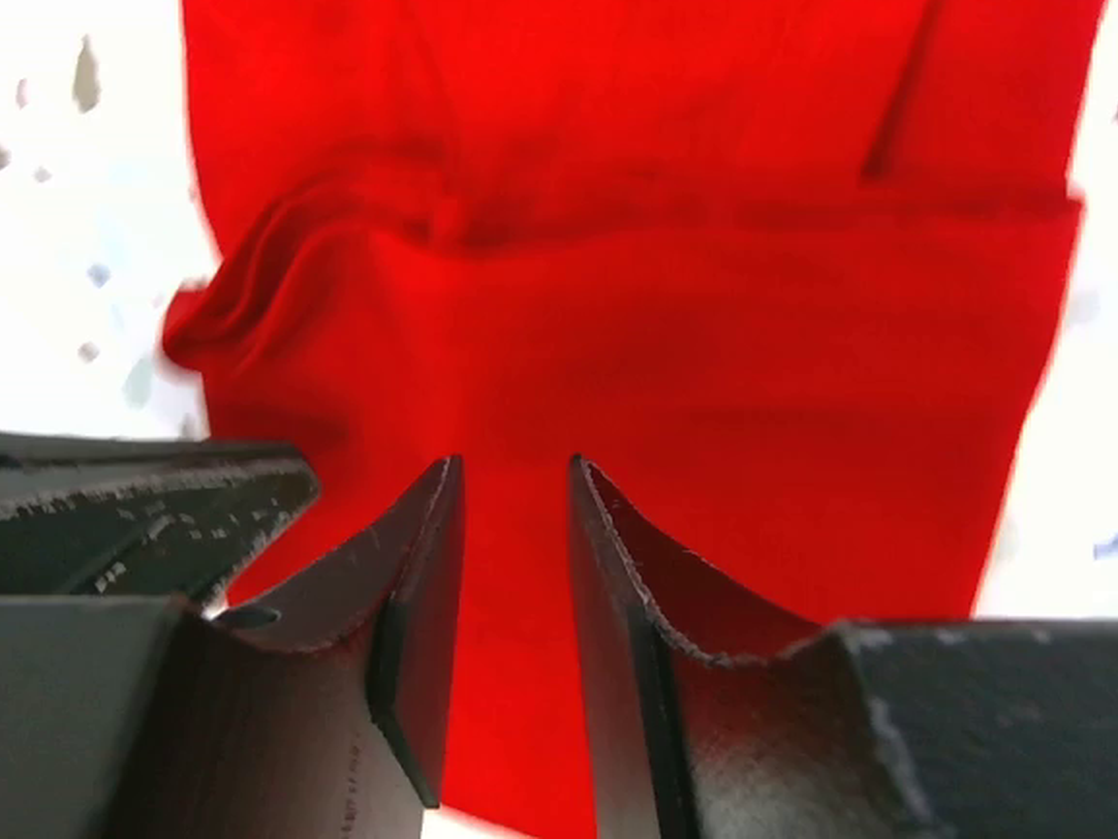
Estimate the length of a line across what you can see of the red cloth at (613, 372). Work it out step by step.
Actual span ≈ 19.3 cm
Edge pixels: (202, 372), (1039, 372)
Span in the image = 1039 - 202 = 837 px
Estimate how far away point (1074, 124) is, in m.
0.14
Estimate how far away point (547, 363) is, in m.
0.18
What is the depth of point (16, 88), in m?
0.25
